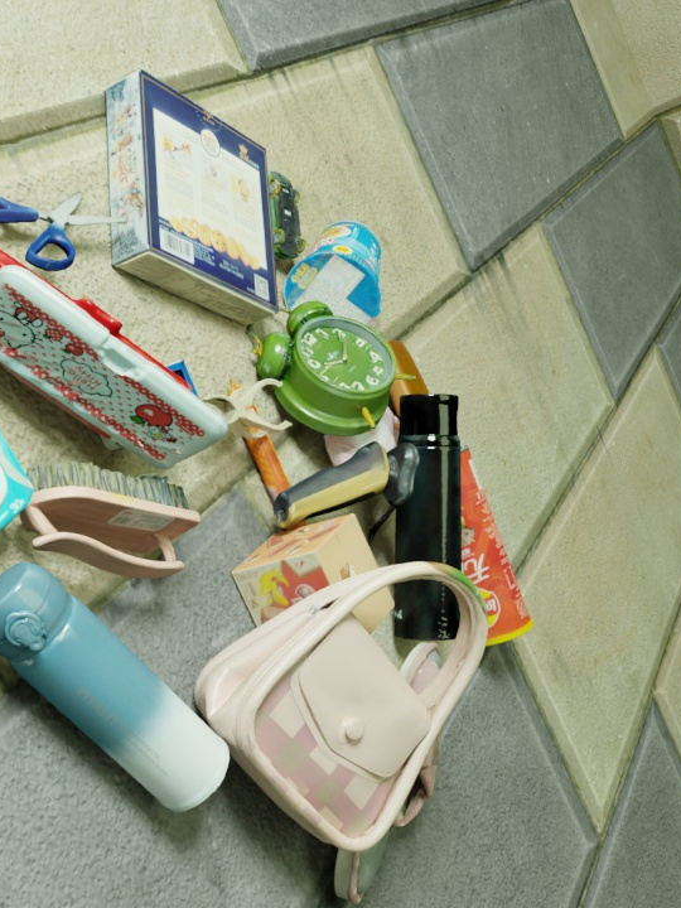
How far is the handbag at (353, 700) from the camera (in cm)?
92.4
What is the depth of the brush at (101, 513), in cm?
84.0
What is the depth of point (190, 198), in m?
1.027
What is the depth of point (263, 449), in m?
1.046
